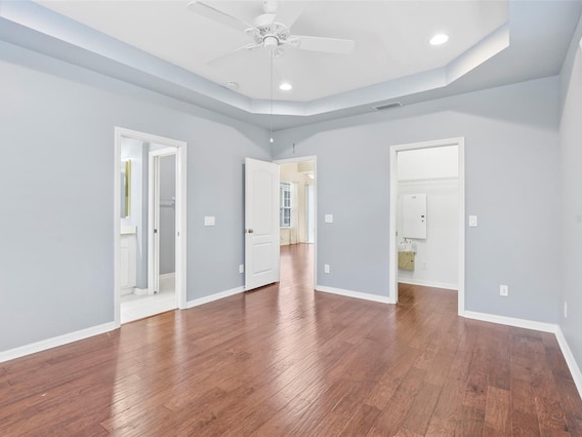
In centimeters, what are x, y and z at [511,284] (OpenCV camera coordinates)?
(247, 74, 351)

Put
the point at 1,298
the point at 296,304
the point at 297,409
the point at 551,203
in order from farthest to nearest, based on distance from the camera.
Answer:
the point at 296,304 > the point at 551,203 > the point at 1,298 > the point at 297,409

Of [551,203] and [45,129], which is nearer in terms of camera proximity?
[45,129]

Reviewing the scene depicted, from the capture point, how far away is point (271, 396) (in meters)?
2.13

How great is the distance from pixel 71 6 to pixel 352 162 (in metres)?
3.58

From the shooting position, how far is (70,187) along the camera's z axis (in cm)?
297

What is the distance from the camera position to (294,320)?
11.9ft

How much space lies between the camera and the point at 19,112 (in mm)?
2653

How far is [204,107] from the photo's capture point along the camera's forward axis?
4.25 m

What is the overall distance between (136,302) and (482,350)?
13.8ft

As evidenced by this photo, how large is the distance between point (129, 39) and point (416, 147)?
3.51 metres

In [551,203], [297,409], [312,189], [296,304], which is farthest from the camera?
[312,189]

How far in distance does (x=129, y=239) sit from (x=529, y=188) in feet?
17.4

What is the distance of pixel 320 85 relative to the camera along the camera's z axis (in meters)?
4.04

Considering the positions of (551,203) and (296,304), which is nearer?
(551,203)

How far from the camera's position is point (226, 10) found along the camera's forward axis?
82.1 inches

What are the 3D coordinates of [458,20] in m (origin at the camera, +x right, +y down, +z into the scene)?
(1.41, -1.67, 2.64)

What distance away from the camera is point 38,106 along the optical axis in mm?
2758

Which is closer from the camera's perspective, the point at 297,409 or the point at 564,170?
the point at 297,409

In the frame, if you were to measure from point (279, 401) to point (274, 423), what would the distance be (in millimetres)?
212

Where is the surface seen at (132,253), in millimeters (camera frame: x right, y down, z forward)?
(-2469, 552, 4759)

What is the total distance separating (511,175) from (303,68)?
264 cm

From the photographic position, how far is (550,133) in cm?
330
